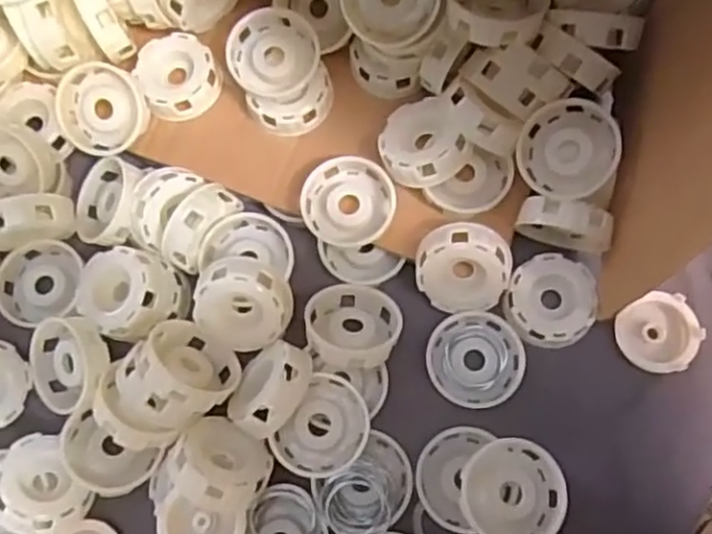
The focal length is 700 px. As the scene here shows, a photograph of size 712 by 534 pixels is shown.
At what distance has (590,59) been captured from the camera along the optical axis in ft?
1.379

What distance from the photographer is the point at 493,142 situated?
44.5cm

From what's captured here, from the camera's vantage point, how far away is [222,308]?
445mm

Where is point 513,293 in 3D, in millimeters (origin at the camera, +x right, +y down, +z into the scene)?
(103, 17, 460)

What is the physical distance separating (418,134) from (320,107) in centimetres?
7.3

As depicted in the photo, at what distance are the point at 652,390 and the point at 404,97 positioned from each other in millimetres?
255

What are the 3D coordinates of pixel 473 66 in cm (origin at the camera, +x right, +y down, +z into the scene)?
(7.6, -12.9, 45.2)

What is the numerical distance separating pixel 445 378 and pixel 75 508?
24.2cm

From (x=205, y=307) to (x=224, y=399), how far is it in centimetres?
5.9

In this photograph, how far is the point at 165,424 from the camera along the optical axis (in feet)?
1.392

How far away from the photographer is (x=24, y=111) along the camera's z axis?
0.507 meters

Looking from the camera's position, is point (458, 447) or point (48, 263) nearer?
point (458, 447)

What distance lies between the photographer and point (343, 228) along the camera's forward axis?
1.549 ft

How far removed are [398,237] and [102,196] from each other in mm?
215

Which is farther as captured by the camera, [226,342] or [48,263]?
[48,263]

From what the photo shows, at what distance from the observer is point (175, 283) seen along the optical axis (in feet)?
1.567

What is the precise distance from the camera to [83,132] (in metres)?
0.506

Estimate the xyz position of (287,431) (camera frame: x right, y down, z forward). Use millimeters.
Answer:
(-43, 102, 436)

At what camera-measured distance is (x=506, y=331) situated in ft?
1.513

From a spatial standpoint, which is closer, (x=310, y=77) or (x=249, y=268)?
(x=249, y=268)

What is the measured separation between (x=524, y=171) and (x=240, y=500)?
0.268 m
